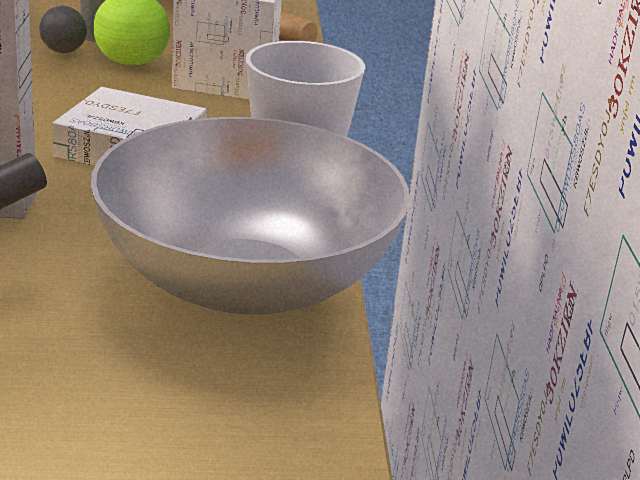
Prompt: How far into the scene is the bowl at (249, 210), counting from the camera? Tell me briefly.
Response: The z-distance from the camera to the bowl at (249, 210) is 75.6 cm.

Prompt: Estimate the camera's range to point (311, 56). Tell me briefly.
Response: In camera coordinates, point (311, 56) has a depth of 82.7 cm.

Prompt: What depth does the camera see point (149, 91) at? Tell me briefly.
Response: Point (149, 91) is at a depth of 94.6 cm.

Prompt: Calculate the distance from the ball at (63, 29) to the bowl at (249, 210). Tell me briefly.
Response: Taking depth into account, the ball at (63, 29) and the bowl at (249, 210) are 31.9 cm apart.

Prompt: How far into the scene is the ball at (63, 29), counting from the camera? Tell me briefly.
Response: Looking through the camera, the ball at (63, 29) is about 97.7 cm away.

